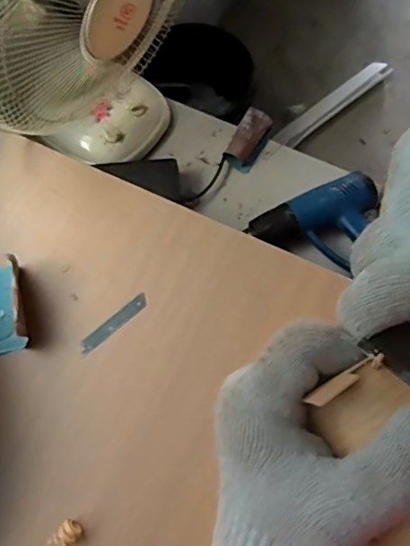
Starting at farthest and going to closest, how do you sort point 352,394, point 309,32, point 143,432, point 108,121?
point 309,32 > point 108,121 > point 143,432 > point 352,394

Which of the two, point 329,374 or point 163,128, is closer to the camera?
point 329,374

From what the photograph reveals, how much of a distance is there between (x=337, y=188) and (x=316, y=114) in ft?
2.740

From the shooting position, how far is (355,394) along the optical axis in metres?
0.230

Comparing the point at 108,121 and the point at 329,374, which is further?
the point at 108,121

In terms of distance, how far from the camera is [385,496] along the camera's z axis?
199 millimetres

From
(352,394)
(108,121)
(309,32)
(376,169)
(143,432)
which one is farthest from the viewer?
(309,32)

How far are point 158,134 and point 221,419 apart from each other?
775 millimetres

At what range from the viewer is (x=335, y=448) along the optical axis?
23.8 cm

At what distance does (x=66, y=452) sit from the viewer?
621 mm

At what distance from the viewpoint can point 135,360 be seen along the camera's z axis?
25.62 inches

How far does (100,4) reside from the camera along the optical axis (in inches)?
23.93

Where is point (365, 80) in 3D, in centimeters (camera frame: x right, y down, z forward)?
(53.3, -64.1, 165.1)

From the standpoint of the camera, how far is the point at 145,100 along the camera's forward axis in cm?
94.2

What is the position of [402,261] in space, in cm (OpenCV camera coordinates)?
(7.6, -0.5, 19.5)

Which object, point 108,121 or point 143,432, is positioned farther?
point 108,121

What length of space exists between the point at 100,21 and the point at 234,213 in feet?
1.314

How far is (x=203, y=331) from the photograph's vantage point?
65.7 cm

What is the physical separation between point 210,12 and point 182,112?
2.790 ft

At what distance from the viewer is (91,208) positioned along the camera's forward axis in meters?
0.704

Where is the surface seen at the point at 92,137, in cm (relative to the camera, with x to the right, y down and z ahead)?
(-20.4, -24.7, 92.7)

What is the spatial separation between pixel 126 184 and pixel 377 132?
3.979ft

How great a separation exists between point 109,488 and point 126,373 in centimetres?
13.0
